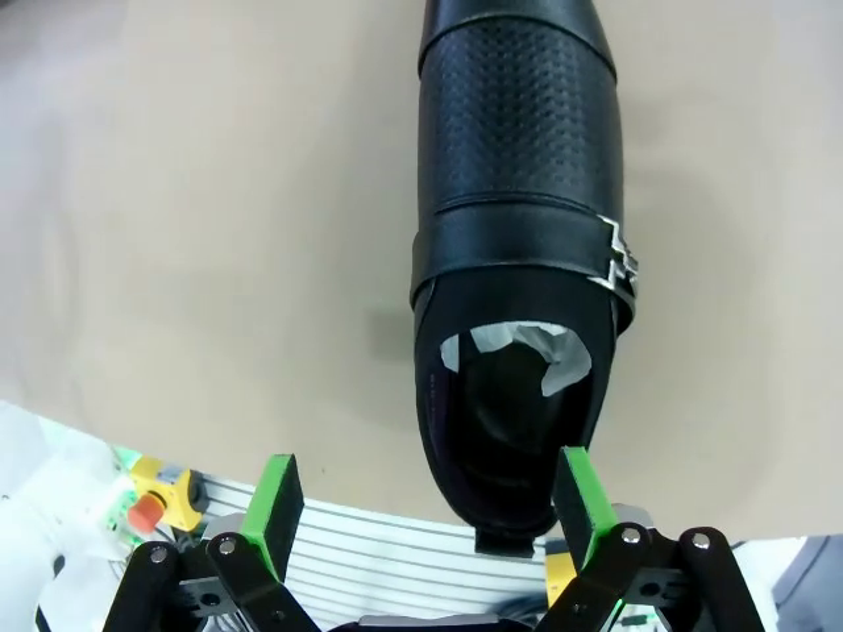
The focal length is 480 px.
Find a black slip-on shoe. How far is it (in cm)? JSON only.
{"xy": [522, 171], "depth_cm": 14.5}
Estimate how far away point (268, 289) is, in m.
0.26
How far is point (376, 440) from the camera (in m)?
0.28
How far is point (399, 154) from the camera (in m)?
0.22
